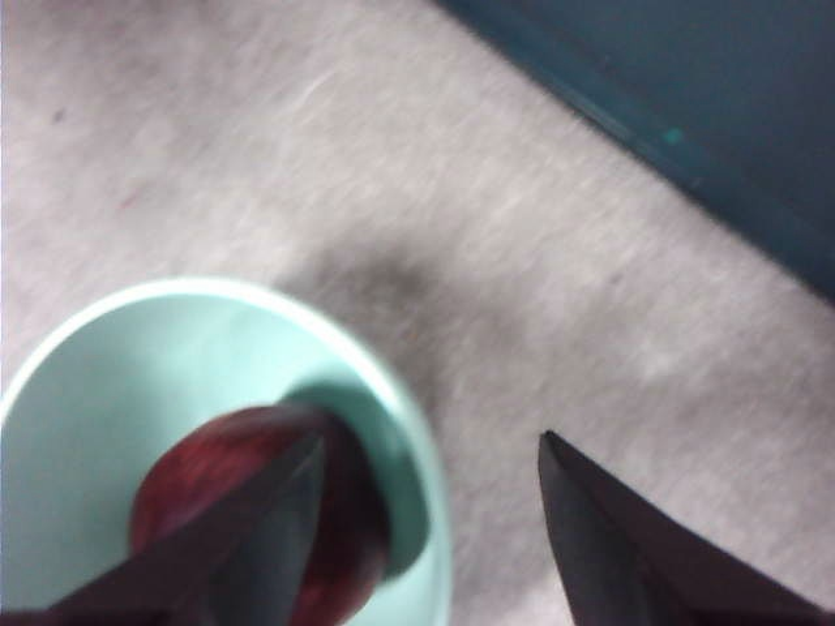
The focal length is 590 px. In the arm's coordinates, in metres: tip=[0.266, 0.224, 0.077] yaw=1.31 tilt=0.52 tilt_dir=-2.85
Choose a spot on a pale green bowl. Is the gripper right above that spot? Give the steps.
Pale green bowl: pixel (166, 355)
Spot straight below the gripper: (432, 452)
Error right in the image ≈ -0.080 m
Error up in the image ≈ 0.019 m
Image right, in the arm's axes = (cos(yaw), sin(yaw)) = (cos(1.31), sin(1.31)) = (0.258, 0.966)
Image up, in the arm's axes = (-sin(yaw), cos(yaw)) = (-0.966, 0.258)
Move = error right × image right + error up × image up = -0.080 × (0.258, 0.966) + 0.019 × (-0.966, 0.258) = (-0.039, -0.072) m
New position = tip + move = (0.266, 0.224) + (-0.039, -0.072) = (0.227, 0.152) m
Length of the move = √((-0.039)² + (-0.072)²) = 0.082 m
Lined up (within 0.02 m)? 0.082 ≥ 0.02, so no
